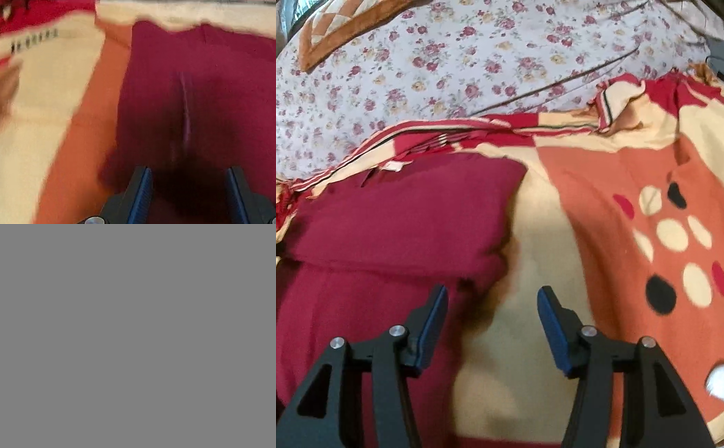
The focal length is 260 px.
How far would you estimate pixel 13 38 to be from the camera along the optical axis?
26.8cm

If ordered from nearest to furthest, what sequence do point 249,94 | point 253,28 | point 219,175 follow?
point 219,175
point 249,94
point 253,28

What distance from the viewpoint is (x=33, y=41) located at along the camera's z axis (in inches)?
9.77

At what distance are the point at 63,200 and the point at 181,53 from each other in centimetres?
12.7

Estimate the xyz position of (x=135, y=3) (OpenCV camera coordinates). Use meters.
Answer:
(-0.007, -0.127, 0.297)

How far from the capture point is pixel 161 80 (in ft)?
0.54

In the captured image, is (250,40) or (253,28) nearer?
(250,40)

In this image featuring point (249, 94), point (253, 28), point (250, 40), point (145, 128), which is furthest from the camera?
point (253, 28)

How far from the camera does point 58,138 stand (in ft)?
0.57

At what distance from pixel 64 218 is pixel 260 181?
108 millimetres

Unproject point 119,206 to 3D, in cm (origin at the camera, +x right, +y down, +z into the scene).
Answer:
(-0.8, 3.5, 9.4)

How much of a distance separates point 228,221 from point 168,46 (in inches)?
4.99

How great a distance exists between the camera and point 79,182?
0.499 feet

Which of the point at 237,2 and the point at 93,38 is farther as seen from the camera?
the point at 237,2

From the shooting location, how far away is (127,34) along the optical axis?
26.3cm

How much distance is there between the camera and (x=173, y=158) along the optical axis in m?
0.13

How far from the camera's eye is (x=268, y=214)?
0.08m

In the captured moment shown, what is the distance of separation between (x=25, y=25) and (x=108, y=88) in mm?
163

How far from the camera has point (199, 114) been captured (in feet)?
0.46

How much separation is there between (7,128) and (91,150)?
0.217ft

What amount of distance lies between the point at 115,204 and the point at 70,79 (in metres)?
0.14

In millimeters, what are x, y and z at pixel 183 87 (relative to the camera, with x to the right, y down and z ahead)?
(27, -14, 152)

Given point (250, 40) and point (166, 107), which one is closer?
point (166, 107)
